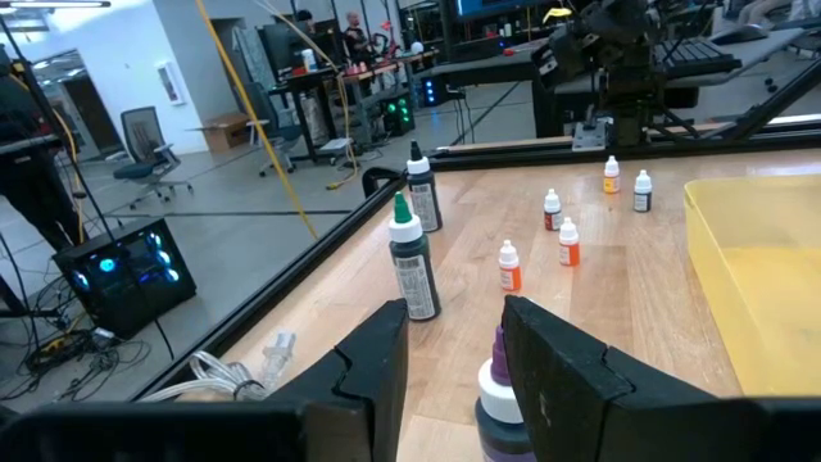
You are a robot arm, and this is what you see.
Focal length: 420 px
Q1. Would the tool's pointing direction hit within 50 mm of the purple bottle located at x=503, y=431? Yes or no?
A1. No

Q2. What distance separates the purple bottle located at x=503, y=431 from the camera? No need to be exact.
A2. 212 mm

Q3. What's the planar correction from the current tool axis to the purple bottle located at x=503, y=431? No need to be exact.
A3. Right: 36 mm, then down: 112 mm

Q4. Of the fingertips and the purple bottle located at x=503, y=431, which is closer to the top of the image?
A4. The fingertips

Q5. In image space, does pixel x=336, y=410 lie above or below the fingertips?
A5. Below

